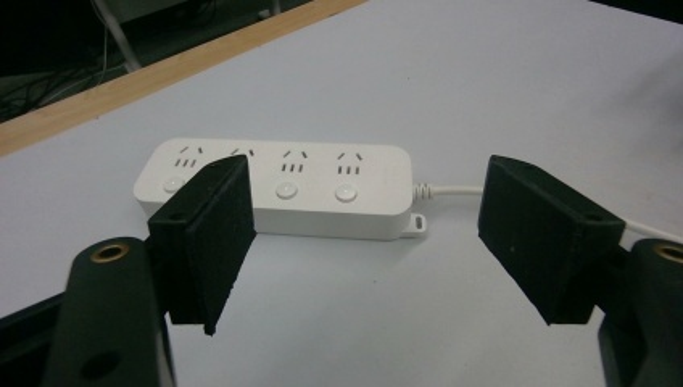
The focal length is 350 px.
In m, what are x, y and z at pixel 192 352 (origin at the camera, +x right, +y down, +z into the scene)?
(-0.088, 0.095, 0.207)

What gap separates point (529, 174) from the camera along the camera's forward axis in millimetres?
93

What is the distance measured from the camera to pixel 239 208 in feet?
0.32

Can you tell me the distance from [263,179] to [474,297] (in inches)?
6.46

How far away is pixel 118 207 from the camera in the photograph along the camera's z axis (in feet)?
0.93

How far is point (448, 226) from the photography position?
0.846 feet

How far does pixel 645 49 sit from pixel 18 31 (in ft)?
6.08

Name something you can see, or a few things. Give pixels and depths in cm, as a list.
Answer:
- power strip (306, 189): 24.7 cm

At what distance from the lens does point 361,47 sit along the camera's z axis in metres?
0.43

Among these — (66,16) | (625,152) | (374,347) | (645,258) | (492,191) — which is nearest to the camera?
(645,258)

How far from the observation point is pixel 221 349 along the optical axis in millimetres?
208

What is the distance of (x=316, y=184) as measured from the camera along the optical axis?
250 millimetres

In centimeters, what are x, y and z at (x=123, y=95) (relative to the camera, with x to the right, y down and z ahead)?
(-25.9, -11.6, 41.4)

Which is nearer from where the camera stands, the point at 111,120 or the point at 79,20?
the point at 111,120

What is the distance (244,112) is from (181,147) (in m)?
0.09

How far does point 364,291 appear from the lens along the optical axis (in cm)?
22.8

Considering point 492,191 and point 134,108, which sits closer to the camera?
point 492,191

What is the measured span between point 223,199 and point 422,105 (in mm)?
302
